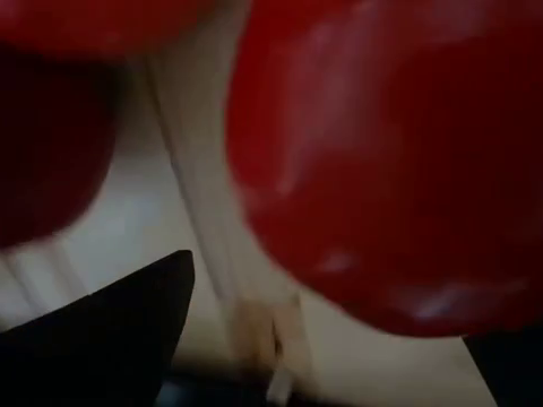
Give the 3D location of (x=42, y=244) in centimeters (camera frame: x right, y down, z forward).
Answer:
(-12.5, 2.3, 20.4)

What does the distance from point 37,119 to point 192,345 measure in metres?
0.148

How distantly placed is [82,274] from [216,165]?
11.8 cm

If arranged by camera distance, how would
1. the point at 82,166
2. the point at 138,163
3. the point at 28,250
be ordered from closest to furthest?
1. the point at 82,166
2. the point at 138,163
3. the point at 28,250

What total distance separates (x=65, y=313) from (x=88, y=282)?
0.515 ft

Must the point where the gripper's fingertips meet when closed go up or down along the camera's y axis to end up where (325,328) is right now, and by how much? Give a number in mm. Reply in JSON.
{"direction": "down", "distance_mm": 39}

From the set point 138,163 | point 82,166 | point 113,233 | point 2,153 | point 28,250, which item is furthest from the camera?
point 28,250

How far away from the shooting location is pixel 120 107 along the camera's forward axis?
0.144 m

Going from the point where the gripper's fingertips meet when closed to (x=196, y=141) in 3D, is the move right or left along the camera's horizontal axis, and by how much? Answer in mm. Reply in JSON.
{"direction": "left", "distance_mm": 44}

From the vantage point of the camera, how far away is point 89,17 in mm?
80

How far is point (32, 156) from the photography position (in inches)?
4.26

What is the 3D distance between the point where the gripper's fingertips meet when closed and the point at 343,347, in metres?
0.083

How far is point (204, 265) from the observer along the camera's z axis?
17.3 cm

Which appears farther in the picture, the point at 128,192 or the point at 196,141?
the point at 128,192

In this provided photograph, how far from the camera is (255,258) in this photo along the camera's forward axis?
0.162 metres

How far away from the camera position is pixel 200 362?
215 millimetres

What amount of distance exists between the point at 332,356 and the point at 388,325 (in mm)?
123

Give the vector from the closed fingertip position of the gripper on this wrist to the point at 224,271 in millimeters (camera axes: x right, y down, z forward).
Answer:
(-37, 12, 63)

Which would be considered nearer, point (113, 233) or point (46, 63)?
point (46, 63)

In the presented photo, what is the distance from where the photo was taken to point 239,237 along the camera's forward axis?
0.158 metres

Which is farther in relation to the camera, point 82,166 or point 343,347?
point 343,347

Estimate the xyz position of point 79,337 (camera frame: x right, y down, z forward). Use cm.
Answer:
(-3.1, 2.2, 6.0)

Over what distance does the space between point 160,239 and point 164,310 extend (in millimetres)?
91

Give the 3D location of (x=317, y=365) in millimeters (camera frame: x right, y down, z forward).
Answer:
(24, 83, 185)

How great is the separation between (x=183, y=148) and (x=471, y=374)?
15.7cm

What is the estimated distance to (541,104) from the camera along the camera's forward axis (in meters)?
0.044

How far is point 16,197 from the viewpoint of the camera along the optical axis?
0.358 ft
